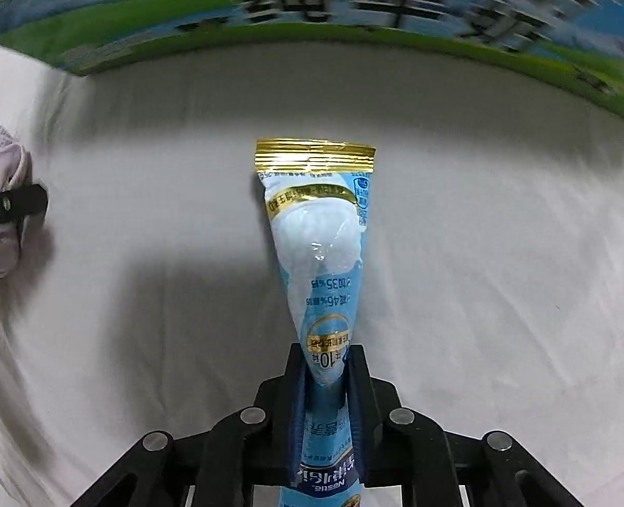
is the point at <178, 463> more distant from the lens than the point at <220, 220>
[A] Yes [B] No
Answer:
B
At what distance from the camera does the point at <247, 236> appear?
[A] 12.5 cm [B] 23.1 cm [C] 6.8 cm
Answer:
A
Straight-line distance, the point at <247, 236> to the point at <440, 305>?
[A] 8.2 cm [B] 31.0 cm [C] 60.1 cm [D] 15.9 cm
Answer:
A
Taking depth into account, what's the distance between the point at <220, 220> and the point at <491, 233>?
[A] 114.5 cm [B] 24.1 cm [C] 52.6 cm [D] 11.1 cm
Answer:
D
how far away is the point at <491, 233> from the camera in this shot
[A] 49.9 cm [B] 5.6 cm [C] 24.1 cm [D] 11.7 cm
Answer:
D
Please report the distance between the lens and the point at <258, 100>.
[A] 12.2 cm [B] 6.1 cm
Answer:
A
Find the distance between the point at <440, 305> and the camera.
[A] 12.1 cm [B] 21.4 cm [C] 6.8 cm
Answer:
A
